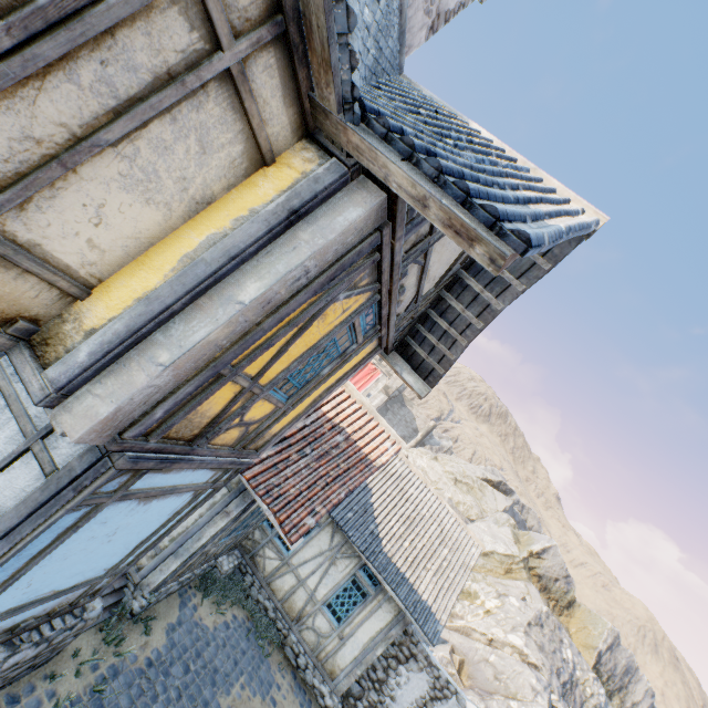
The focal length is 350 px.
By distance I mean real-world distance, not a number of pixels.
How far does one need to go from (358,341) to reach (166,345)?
9.55 ft

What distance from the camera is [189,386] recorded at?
2895mm

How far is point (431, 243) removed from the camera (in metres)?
4.15

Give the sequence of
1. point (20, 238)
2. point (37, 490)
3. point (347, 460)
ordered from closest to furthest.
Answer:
1. point (20, 238)
2. point (37, 490)
3. point (347, 460)

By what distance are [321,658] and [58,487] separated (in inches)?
426

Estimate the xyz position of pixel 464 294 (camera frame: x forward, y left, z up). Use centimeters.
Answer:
(601, -187, 100)

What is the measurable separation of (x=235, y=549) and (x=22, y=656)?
7388mm

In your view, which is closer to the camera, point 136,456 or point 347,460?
point 136,456

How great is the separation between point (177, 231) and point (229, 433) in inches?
99.6

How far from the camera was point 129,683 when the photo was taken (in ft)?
19.6

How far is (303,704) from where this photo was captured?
30.4 feet

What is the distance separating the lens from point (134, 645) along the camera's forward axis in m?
6.27

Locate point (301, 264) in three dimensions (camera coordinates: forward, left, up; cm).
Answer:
(280, 42, 70)

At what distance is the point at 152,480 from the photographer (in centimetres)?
367

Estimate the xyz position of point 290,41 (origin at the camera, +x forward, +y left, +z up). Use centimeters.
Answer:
(234, 42, 206)

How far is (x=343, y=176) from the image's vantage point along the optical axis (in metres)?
2.87

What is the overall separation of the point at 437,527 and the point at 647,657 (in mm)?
75741

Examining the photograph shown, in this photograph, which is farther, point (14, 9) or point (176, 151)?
point (176, 151)

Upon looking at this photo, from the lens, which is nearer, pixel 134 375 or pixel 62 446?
pixel 134 375

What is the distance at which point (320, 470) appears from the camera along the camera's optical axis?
7.99m

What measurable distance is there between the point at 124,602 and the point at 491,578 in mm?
28798

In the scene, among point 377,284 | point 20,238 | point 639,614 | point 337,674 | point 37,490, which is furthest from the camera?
point 639,614

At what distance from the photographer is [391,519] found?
11812mm
